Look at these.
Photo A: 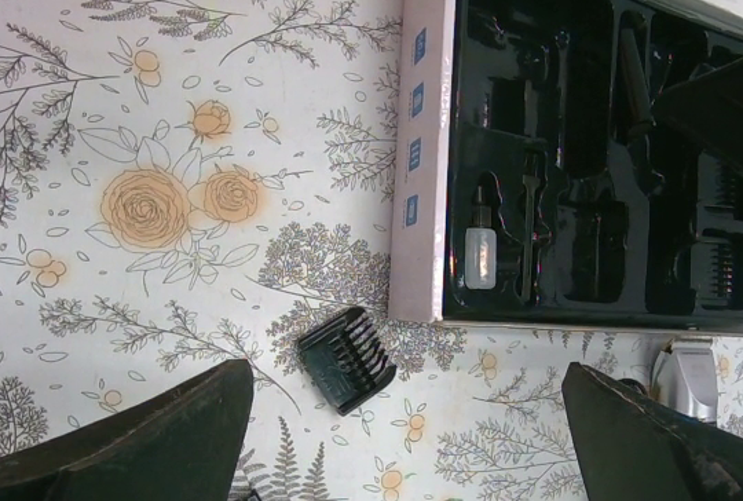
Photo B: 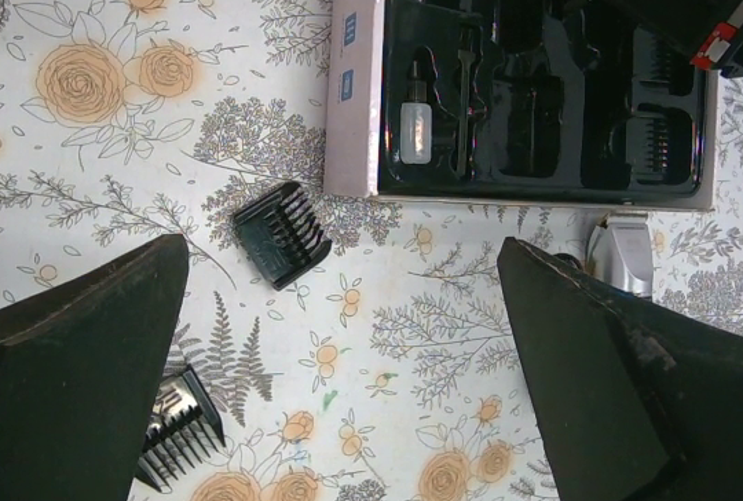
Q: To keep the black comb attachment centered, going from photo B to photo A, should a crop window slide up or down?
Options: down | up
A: down
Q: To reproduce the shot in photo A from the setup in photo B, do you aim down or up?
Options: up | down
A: up
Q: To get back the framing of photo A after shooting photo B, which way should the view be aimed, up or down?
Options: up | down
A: up
